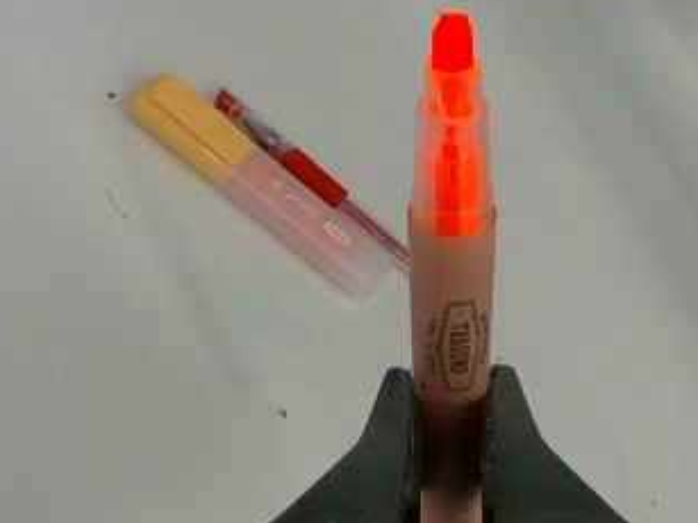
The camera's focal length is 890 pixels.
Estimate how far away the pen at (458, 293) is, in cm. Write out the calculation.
True size: about 1.0 cm
Edges: (412, 293), (492, 293)
Size in the image = 492 - 412 = 80 px
Distance from the camera = focal length * true size / size in the image = 890 * 1.0 / 80 = 11.1 cm
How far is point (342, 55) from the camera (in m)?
0.40
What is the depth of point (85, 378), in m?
0.30
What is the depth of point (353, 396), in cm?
34.7
